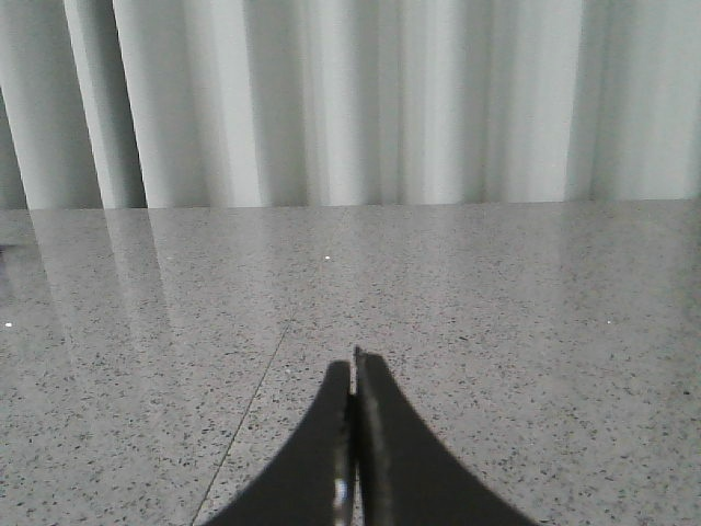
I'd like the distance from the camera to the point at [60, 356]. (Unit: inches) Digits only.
14.3
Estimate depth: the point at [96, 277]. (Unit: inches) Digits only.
19.7
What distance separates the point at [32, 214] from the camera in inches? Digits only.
28.9
